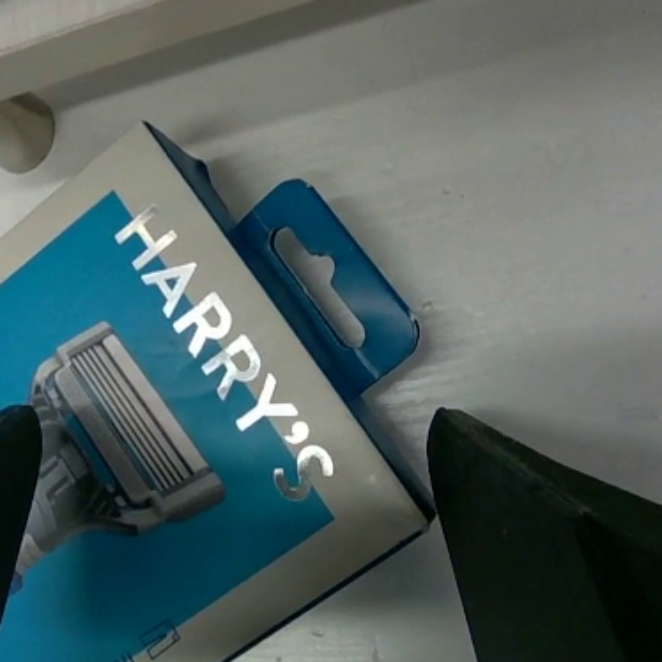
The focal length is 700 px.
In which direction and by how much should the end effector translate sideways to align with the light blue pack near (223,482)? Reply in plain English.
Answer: The side-to-side move that centers the gripper on the light blue pack is 0.1 cm right.
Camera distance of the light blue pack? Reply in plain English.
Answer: The light blue pack has a depth from the camera of 14.7 cm.
